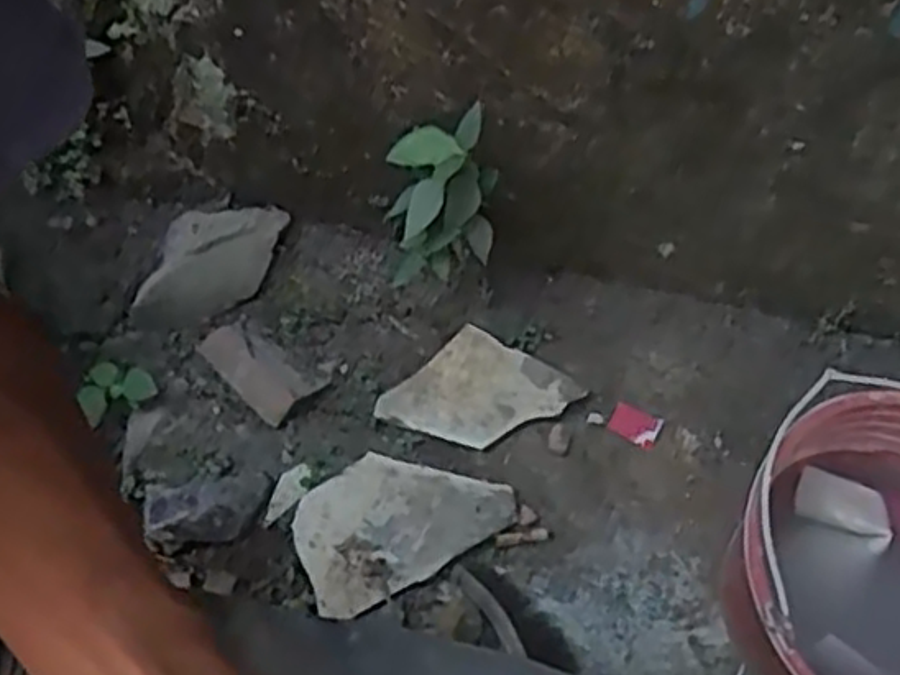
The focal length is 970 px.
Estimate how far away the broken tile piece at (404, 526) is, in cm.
82.4
